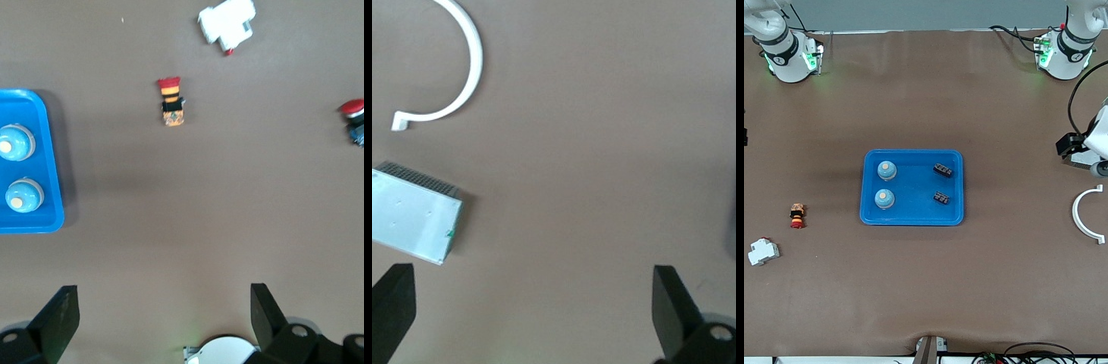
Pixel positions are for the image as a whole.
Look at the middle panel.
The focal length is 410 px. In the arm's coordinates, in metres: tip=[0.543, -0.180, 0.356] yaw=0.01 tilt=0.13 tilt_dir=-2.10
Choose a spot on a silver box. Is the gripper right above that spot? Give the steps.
Silver box: at (407, 215)
Spot straight below the gripper: (569, 125)
Offset right in the image ≈ -0.211 m
Offset up in the image ≈ -0.111 m
Image right, in the arm's axes = (cos(yaw), sin(yaw)) = (cos(0.01), sin(0.01)) = (1.000, 0.010)
Image up, in the arm's axes = (-sin(yaw), cos(yaw)) = (-0.010, 1.000)
Move = offset right × image right + offset up × image up = -0.211 × (1.000, 0.010) + (-0.111) × (-0.010, 1.000) = (-0.210, -0.113) m
Goal = tip + move = (0.543, -0.180) + (-0.210, -0.113) = (0.333, -0.293) m
Distance to move = √((-0.210)² + (-0.113)²) = 0.238 m
Lined up (within 0.02 m)? 0.238 ≥ 0.02, so no
